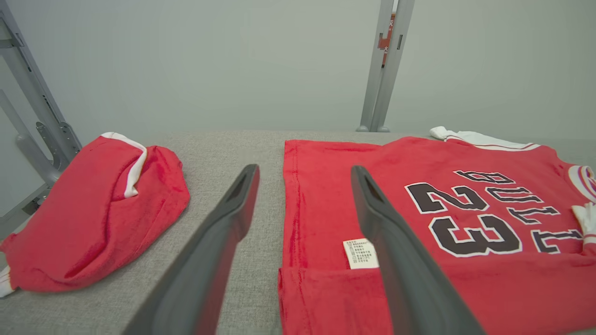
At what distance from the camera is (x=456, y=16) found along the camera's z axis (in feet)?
1.797

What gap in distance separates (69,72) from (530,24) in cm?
127.0

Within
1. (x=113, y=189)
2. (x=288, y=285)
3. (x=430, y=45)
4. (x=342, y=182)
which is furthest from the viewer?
(x=430, y=45)

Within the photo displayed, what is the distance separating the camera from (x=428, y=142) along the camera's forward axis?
1.123ft

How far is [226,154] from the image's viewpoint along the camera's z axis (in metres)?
0.332

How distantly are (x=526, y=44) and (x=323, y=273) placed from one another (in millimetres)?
810

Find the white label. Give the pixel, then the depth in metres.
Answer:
[358, 253], 0.198 metres

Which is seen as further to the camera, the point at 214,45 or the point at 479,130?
the point at 479,130

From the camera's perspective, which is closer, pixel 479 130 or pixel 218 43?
pixel 218 43

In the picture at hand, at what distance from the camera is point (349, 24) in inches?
22.30

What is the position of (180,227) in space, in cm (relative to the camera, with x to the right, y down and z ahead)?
(-11.6, 6.7, 22.3)

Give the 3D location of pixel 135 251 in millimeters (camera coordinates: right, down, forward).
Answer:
(-139, 79, 191)

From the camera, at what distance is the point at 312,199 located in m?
0.248

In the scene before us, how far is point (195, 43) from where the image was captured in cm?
59.6

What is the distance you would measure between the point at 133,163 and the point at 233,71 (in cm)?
46.5

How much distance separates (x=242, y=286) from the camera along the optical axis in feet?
0.583

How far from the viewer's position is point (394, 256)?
67mm
